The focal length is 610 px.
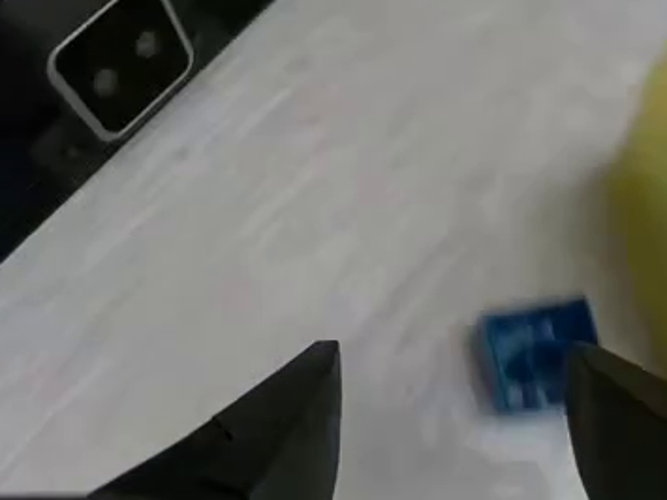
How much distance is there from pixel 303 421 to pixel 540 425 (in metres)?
0.135

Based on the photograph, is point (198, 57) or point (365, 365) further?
point (198, 57)

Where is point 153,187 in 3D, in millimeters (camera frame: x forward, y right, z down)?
(223, -63, -22)

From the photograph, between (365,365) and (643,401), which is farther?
(365,365)

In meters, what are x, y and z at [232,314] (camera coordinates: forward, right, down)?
(0.207, -0.033, 0.022)

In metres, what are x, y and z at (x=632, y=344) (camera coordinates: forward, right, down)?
(0.193, 0.099, 0.031)

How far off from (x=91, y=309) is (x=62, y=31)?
8.7 centimetres

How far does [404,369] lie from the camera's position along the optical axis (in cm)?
19.7

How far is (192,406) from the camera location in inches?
7.82

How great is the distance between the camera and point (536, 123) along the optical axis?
0.724 ft

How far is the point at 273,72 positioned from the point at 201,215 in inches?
2.40

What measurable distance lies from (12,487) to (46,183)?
0.330 feet

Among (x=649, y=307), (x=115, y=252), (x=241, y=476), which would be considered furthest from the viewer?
(x=115, y=252)

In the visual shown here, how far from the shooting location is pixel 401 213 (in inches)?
8.40

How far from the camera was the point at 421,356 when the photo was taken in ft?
0.649

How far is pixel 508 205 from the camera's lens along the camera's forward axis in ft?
0.694

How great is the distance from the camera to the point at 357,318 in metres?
0.203

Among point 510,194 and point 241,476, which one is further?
point 510,194

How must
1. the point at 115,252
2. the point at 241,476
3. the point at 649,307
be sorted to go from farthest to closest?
the point at 115,252, the point at 649,307, the point at 241,476

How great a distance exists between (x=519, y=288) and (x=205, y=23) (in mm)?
148

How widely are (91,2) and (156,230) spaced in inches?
2.89

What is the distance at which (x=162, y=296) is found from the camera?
8.30 inches

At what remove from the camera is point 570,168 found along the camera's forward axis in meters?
0.214
